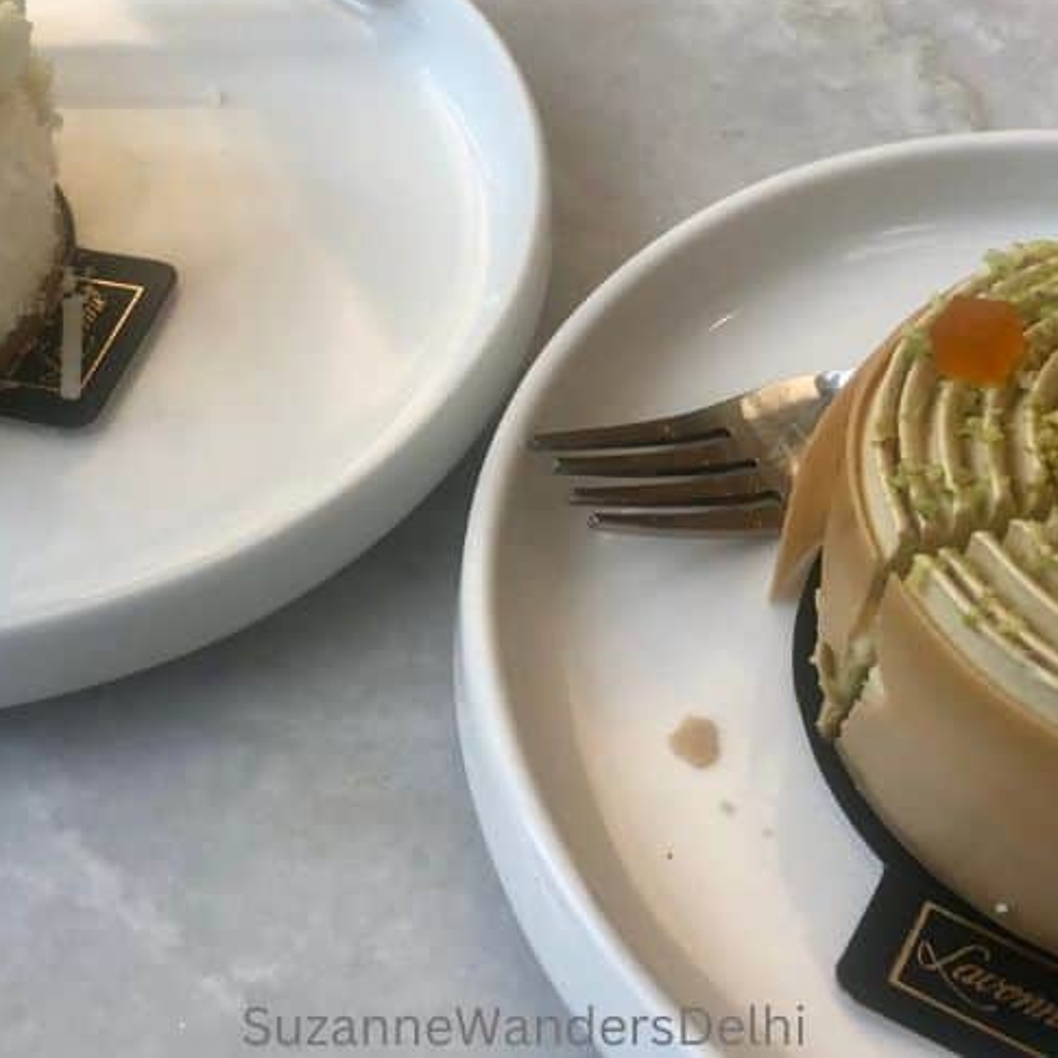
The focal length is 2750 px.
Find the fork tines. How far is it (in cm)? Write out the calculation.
Location: (666, 476)
Endpoints: (531, 443), (782, 496)
Span in the image = √((782 - 531)² + (496 - 443)²) = 257 px
Real span ≈ 3.2 cm
Depth = focal length · real span / span in the image = 2750 · 3.2 / 257 = 34.2 cm
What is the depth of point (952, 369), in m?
0.308
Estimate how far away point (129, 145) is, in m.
0.408
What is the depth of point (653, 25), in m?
0.449
